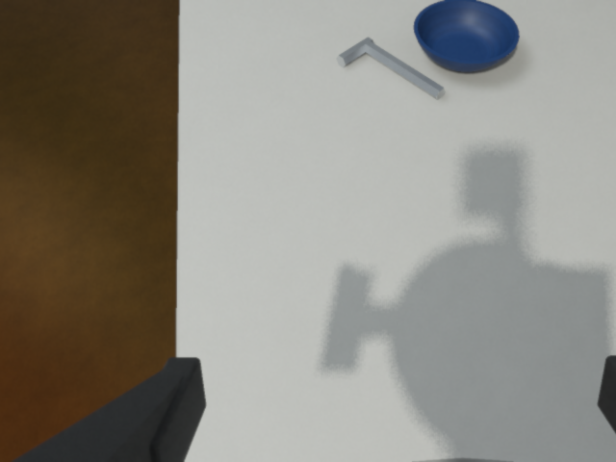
Q1. What's the camera depth reading for the bowl at (466, 34) in metres?
A1. roughly 0.397 metres

Q2. depth from camera for the hex key at (392, 65)
Report lengths in metres.
A2. roughly 0.378 metres

Q3. Report the depth value at the surface at (72, 174). Report lengths in metres.
A3. roughly 1.483 metres

Q4. What's the distance from my viewpoint to the surface at (307, 230) in metres?
A4. roughly 0.310 metres

Q5. Is the surface at (511, 235) at less than 0.7 metres from the camera?
A5. yes

